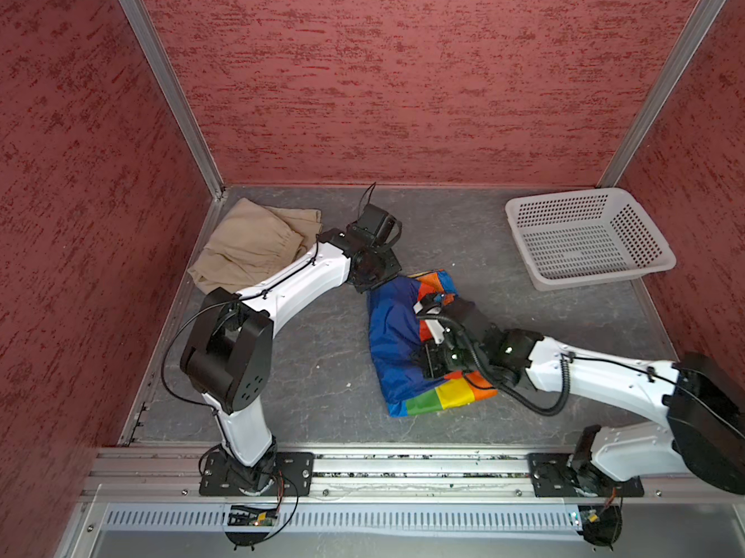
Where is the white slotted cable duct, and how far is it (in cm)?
(564, 516), 71.8 cm
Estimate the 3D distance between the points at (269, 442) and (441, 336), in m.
0.337
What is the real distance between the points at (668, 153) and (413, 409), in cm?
86.6
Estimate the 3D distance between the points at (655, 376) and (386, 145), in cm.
85.6
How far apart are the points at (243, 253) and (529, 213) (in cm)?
76.1
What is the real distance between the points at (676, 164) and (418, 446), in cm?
87.5
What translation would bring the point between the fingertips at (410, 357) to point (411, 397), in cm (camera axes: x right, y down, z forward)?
0.2, 7.8, -0.9
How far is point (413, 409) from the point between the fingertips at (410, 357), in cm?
9.9
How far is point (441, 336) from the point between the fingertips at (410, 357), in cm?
10.4
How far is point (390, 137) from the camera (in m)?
1.127
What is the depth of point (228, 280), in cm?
99.4
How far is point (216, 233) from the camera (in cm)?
108.5
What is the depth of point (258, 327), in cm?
46.5
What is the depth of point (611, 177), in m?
1.221
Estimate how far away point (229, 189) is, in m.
1.248
